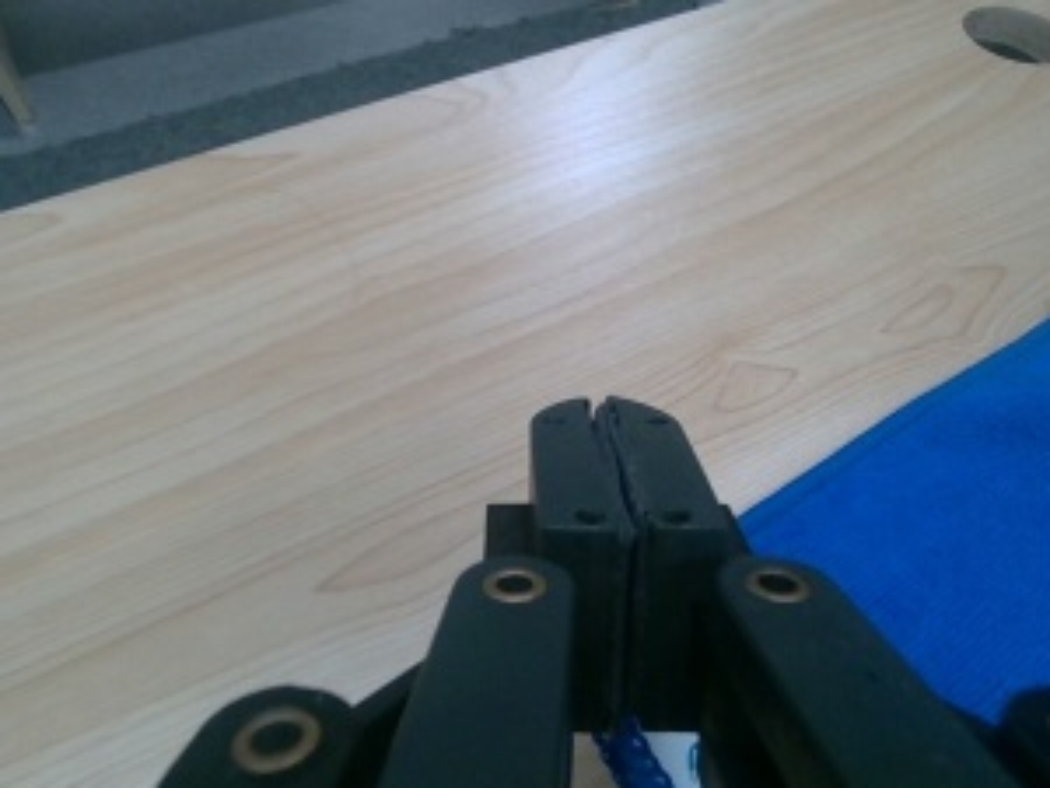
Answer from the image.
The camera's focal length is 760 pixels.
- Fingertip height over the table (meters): 0.089
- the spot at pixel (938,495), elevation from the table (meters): 0.000
